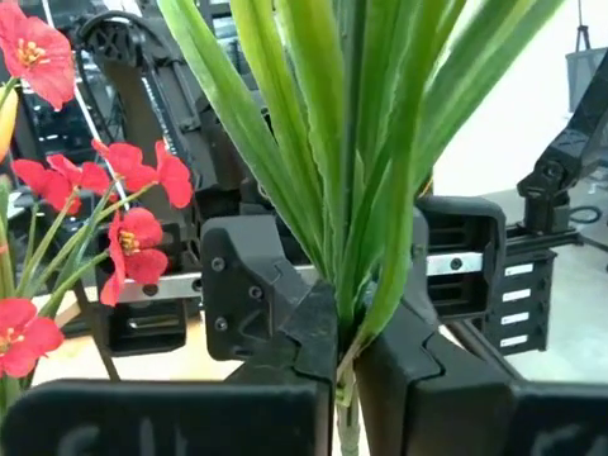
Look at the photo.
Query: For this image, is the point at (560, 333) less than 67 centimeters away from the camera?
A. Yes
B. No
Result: B.
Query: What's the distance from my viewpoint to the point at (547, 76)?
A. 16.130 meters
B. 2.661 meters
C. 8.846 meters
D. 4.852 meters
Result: B.
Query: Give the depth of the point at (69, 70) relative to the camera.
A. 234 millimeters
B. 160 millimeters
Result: B.
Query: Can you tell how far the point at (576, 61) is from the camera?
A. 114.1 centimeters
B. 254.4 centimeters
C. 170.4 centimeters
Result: B.
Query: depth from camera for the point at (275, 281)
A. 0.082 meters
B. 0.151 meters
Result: B.
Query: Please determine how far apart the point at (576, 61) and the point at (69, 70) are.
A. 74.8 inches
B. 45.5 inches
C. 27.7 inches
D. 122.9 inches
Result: D.
